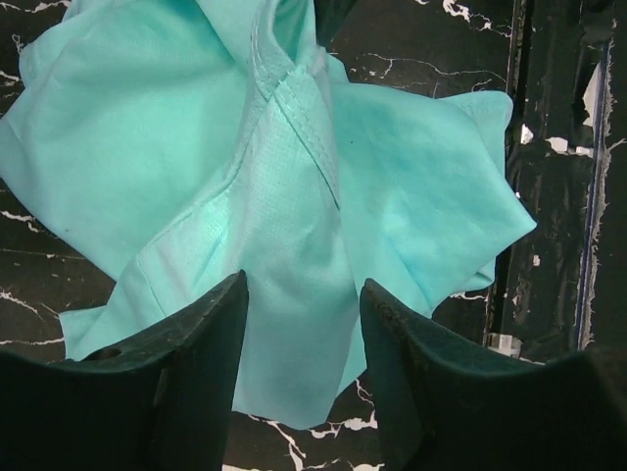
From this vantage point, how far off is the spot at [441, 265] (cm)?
Looks like 23.5 cm.
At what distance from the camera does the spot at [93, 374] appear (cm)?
Roughly 4.4 cm.
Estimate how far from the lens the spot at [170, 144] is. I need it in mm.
209 mm or so.
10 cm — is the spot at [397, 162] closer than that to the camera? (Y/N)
N
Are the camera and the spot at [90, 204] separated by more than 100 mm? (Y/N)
Y
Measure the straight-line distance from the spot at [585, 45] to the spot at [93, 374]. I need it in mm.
roughly 381 mm
